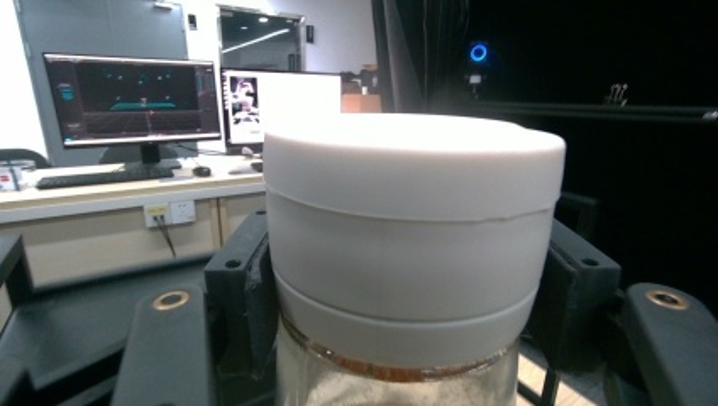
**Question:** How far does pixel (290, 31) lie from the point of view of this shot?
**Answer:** approx. 3.71 m

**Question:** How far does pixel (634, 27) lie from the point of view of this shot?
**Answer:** approx. 0.99 m

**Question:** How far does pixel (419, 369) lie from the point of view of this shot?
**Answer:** approx. 0.07 m

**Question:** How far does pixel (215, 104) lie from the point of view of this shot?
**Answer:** approx. 1.71 m

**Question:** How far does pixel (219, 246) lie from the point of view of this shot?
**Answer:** approx. 1.50 m

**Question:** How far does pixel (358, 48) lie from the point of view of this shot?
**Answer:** approx. 4.14 m

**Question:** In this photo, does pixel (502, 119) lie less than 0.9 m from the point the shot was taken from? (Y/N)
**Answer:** N

